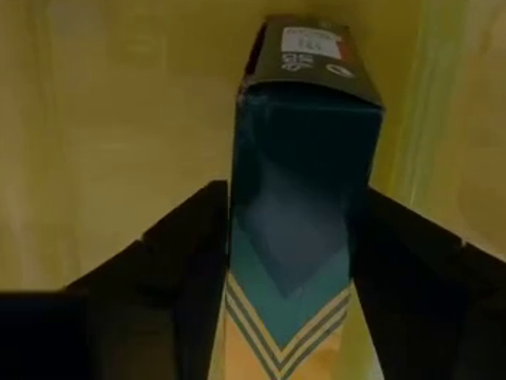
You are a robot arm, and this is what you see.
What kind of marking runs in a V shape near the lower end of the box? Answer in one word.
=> Stripes
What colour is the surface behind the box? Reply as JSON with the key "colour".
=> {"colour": "yellow"}
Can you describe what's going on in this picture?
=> A narrow cardboard box sits between two dark gripper fingers, which reach in from the lower left and right. The box has a dark green section and a yellow-orange part at the bottom, and there is a small white label on its top end. Behind it is a yellowish surface with some paler streaks.
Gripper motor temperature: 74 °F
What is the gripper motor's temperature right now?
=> It's 74 °F.
Distance between end-effector fingertips and the crayon box at x=300, y=152? Answer in centimetres. Leave out the unit.
=> 3.0
